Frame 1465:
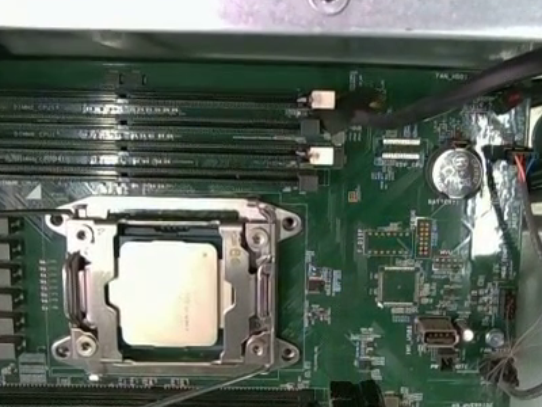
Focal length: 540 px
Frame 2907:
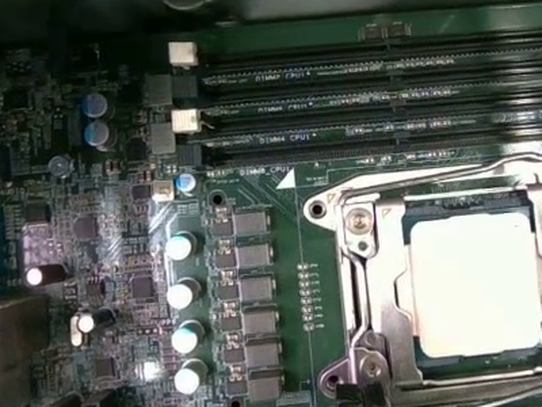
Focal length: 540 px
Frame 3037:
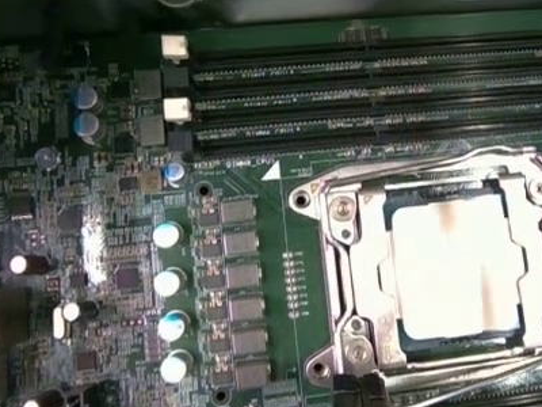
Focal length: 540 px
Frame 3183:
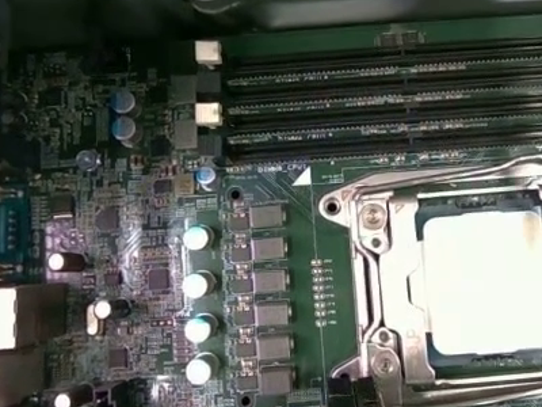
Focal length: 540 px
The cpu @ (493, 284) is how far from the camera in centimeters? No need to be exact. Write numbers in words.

sixteen centimetres

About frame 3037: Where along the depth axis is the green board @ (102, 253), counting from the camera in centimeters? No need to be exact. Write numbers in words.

eighteen centimetres

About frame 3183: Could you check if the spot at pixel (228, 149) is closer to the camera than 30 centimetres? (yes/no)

yes

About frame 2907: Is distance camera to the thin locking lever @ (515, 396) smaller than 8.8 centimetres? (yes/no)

no

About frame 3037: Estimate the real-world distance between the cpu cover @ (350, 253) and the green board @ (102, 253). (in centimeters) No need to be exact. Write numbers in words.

eight centimetres

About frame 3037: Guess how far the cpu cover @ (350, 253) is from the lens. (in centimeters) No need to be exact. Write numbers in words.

seventeen centimetres

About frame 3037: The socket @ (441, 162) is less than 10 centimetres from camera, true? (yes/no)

no

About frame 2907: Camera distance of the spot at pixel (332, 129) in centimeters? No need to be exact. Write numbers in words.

seventeen centimetres

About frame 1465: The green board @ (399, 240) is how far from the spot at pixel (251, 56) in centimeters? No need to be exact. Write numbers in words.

nine centimetres

